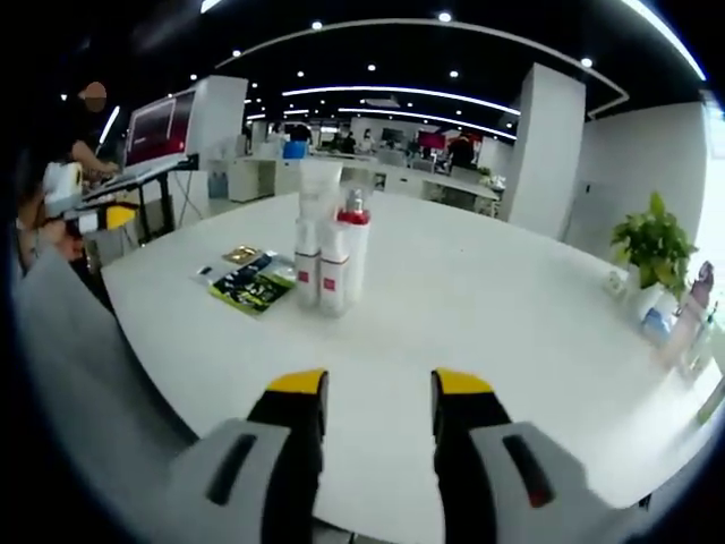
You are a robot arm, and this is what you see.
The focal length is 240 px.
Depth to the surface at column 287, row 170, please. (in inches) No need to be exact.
Depth: 110 inches.
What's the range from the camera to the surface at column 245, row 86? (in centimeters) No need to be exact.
327 centimeters or so.
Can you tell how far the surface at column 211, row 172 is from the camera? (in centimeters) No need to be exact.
Depth: 347 centimeters.
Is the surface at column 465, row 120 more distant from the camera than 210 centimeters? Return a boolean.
True
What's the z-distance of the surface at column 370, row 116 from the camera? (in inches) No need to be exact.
About 195 inches.
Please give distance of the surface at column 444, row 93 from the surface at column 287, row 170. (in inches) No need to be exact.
About 132 inches.
